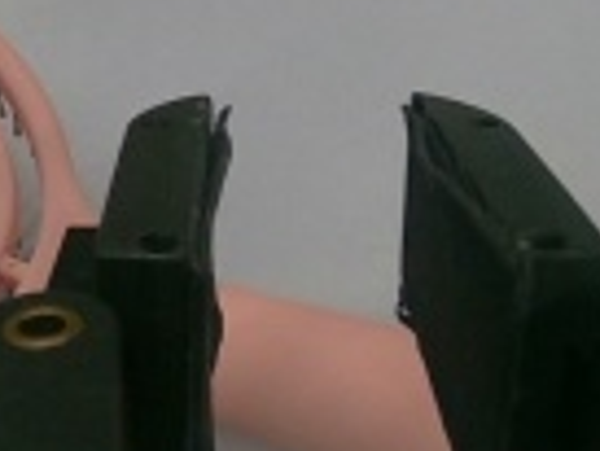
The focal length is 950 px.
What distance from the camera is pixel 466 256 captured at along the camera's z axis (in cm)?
8.7

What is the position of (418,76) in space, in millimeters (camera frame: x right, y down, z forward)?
(26, -34, 214)

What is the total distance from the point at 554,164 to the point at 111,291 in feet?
0.484

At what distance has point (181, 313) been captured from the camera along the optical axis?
0.260ft

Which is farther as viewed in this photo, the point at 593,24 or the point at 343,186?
the point at 593,24

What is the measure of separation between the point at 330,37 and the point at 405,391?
97 mm

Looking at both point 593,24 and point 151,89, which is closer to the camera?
point 151,89

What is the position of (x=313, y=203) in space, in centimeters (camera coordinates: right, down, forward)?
(0.2, -0.5, 19.2)

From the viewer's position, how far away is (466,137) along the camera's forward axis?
0.311 feet

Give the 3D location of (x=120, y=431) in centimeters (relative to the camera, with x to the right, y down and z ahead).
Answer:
(-1.2, 1.3, 6.4)

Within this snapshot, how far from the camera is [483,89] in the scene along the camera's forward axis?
0.705 feet

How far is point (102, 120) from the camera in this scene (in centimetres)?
19.2

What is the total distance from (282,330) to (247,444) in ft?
0.091

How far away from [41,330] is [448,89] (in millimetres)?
154

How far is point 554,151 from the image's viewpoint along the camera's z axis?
0.209m

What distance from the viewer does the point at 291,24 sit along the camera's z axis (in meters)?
0.214

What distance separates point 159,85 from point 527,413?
136 mm

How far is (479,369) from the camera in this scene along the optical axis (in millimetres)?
85

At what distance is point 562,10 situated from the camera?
0.759ft

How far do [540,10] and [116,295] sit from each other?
0.178 metres
